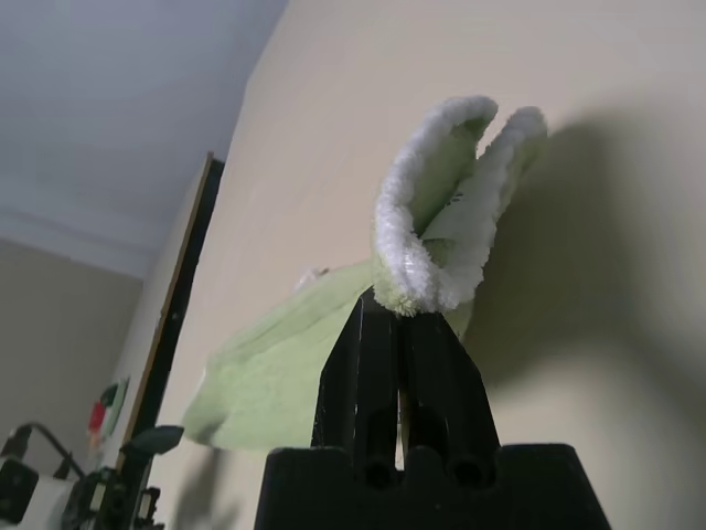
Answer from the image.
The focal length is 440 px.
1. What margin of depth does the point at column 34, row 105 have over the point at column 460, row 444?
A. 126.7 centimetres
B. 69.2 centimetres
A.
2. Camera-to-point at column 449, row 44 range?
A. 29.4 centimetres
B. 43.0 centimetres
A.
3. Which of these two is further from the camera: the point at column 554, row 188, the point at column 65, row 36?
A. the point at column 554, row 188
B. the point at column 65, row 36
B.
